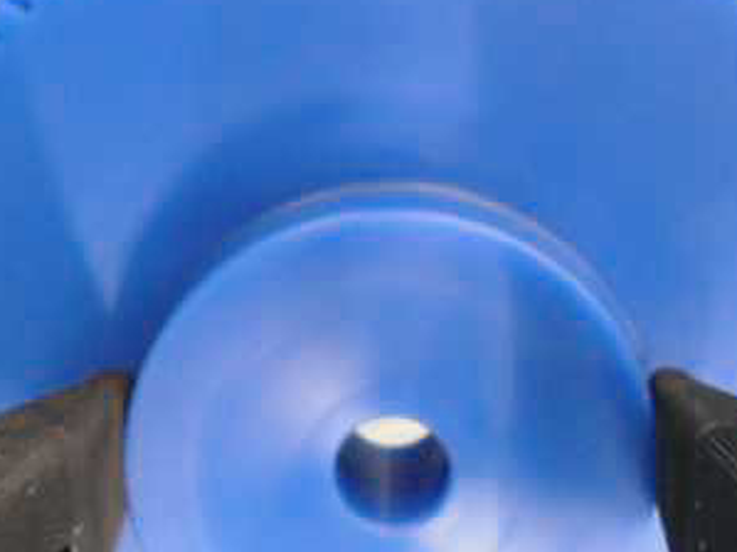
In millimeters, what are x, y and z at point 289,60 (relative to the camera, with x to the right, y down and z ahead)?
(-8, -22, 161)

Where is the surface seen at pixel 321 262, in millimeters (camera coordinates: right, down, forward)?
(-4, -1, 151)

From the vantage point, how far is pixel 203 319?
0.15 m

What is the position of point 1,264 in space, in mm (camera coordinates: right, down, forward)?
(-39, -1, 167)

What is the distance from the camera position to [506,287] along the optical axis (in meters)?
0.15

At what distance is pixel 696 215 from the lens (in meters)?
0.16

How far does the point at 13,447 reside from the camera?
5.20 inches

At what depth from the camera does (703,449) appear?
13.7 centimetres

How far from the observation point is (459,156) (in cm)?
16.3

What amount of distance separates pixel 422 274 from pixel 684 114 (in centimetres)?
3.3

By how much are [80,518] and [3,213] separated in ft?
0.13

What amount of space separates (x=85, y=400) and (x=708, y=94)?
0.228 ft

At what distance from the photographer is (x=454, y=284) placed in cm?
15.2

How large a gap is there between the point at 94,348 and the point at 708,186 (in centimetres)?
6.7

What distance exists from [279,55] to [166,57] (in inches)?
0.45

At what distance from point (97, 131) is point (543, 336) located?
50 millimetres

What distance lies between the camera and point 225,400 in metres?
0.15

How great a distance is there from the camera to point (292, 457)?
157mm
